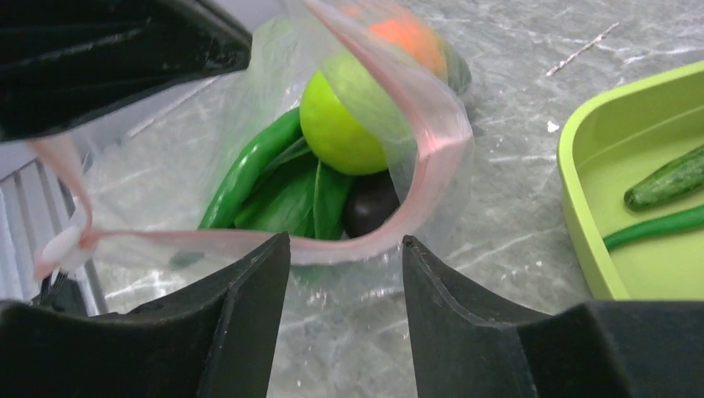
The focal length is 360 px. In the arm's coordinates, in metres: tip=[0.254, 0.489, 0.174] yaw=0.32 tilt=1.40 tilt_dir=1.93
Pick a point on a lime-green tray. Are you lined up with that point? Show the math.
Lime-green tray: pixel (637, 126)
Going straight down, the gripper lands at: (394, 319)
Error right in the picture ~ 0.202 m
Error up in the picture ~ 0.129 m
Picture right, in the arm's axes = (cos(yaw), sin(yaw)) = (cos(0.32), sin(0.32)) = (0.949, 0.315)
Picture up, in the arm's axes = (-sin(yaw), cos(yaw)) = (-0.315, 0.949)
Move = error right * picture right + error up * picture up = 0.202 * (0.949, 0.315) + 0.129 * (-0.315, 0.949) = (0.151, 0.186) m
Goal = tip + move = (0.254, 0.489) + (0.151, 0.186) = (0.405, 0.675) m
Distance to move = sqrt(0.151**2 + 0.186**2) = 0.240 m
Lined up (within 0.02 m)? 0.240 >= 0.02, so no
